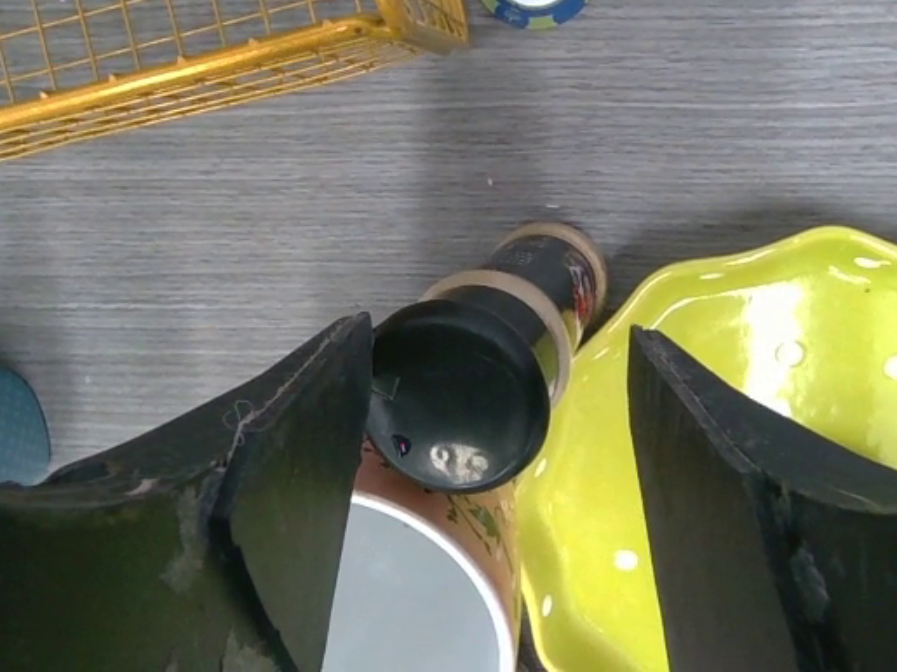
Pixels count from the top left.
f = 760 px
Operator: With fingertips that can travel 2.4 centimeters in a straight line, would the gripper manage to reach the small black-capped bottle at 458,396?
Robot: Yep
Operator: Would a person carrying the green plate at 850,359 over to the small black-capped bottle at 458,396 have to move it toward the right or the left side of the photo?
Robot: left
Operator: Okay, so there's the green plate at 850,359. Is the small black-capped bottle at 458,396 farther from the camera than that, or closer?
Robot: closer
